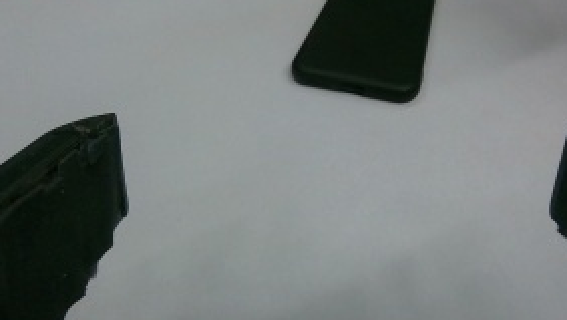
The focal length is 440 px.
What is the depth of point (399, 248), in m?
0.18
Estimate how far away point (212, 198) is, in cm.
20.3
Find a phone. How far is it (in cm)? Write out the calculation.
Pixel: (364, 49)
Opposite edges: (318, 17), (426, 39)
Size in pixels = sqrt((426 - 318)**2 + (39 - 17)**2) = 110 px
Actual size ~ 7.4 cm
Depth = focal length * actual size / size in pixels = 440 * 7.4 / 110 = 29.6 cm
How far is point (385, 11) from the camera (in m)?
0.31
